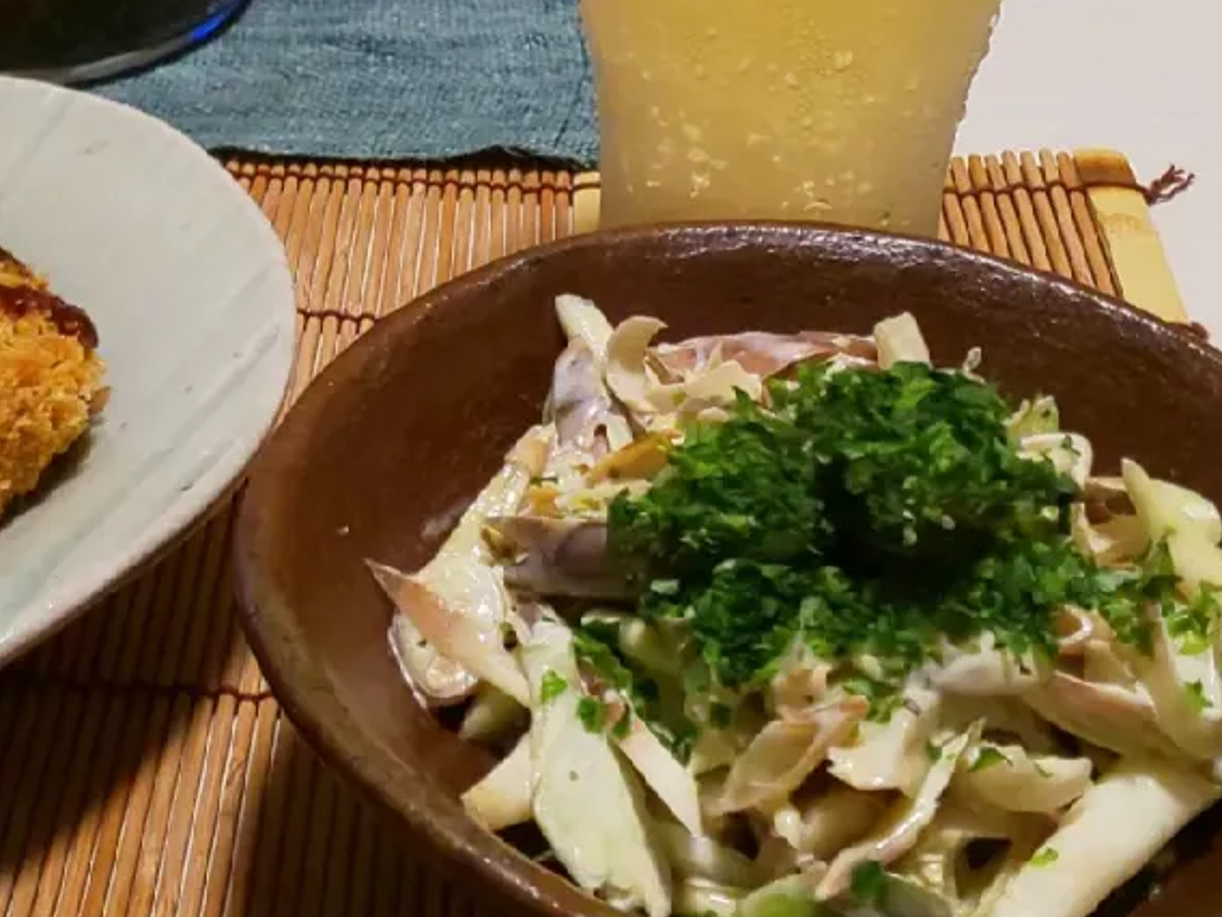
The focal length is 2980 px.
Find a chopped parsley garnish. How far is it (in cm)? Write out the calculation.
Pixel: (870, 532)
Endpoints: (612, 519), (1167, 549)
Size in the image = sqrt((1167 - 612)^2 + (549 - 519)^2) = 556 px
Real size ≈ 7.1 cm
Depth = focal length * real size / size in the image = 2980 * 7.1 / 556 = 38.1 cm
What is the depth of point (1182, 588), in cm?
38.0
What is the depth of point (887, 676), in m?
0.372
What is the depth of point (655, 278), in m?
0.432
